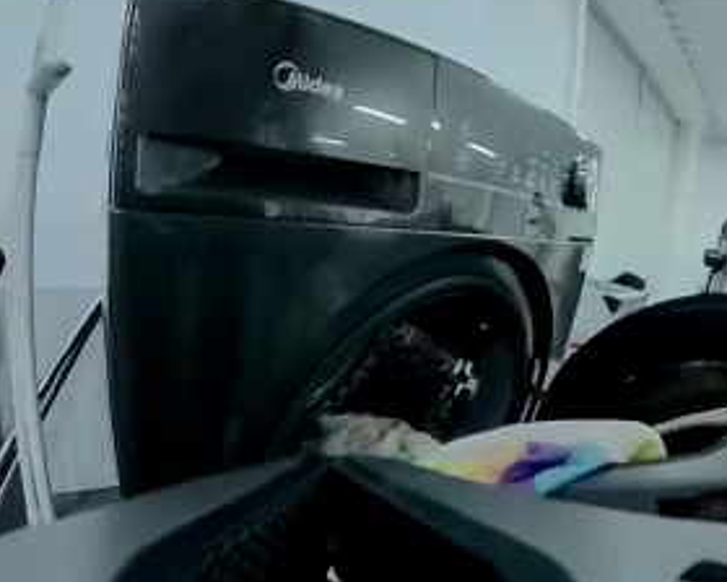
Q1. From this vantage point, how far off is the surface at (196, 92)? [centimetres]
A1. 18.2 centimetres

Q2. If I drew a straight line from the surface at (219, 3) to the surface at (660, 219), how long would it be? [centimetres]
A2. 542.3 centimetres

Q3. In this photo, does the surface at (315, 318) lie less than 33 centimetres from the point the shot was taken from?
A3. Yes

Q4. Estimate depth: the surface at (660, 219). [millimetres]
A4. 4137 millimetres

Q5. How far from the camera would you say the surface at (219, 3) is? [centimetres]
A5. 17.4 centimetres

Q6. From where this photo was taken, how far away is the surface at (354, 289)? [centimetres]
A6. 27.2 centimetres

